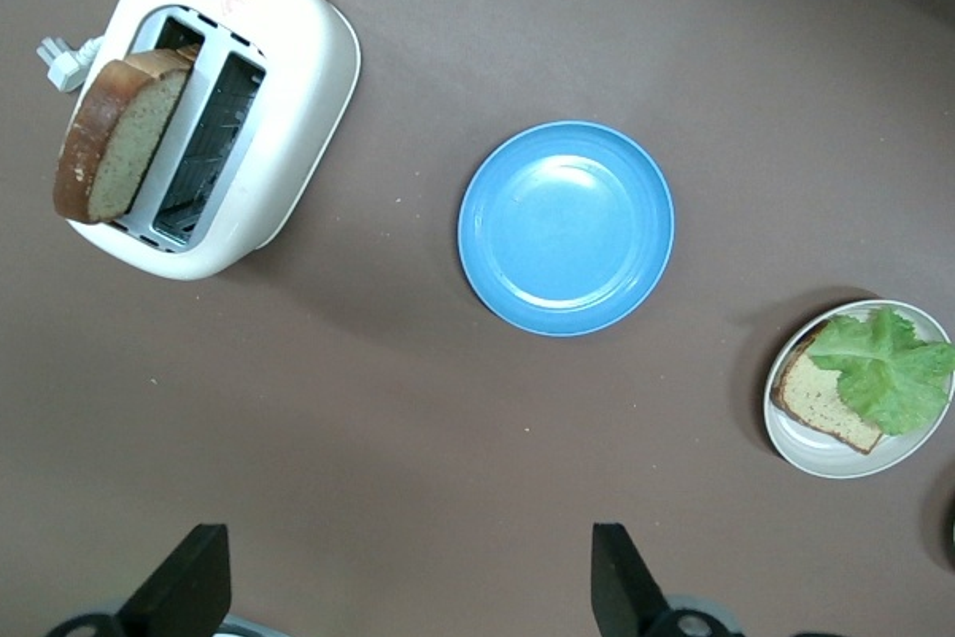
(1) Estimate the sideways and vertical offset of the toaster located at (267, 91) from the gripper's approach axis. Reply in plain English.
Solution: Move the gripper 107 mm left and 177 mm up.
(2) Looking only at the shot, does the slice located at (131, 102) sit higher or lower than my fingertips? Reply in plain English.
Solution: The slice located at (131, 102) is higher in the shot.
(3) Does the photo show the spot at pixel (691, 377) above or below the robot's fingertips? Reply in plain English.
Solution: The spot at pixel (691, 377) appears above the robot's fingertips in the photo.
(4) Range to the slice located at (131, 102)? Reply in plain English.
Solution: Close to 326 mm.
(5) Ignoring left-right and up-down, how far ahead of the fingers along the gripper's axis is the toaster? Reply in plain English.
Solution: About 240 mm, forward only.
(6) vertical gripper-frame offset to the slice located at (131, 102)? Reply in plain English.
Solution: It's 155 mm up.
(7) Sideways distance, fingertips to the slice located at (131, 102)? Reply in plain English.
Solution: Around 161 mm left.
